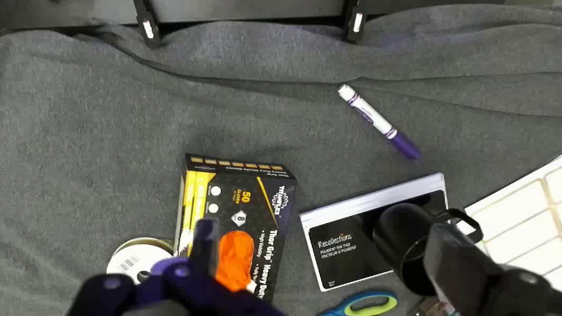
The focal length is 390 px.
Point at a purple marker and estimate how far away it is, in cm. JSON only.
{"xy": [378, 121], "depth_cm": 49.4}
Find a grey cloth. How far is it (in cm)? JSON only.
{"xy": [63, 119], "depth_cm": 48.8}
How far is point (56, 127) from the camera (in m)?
0.49
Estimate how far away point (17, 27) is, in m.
0.46
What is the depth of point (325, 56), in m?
0.44
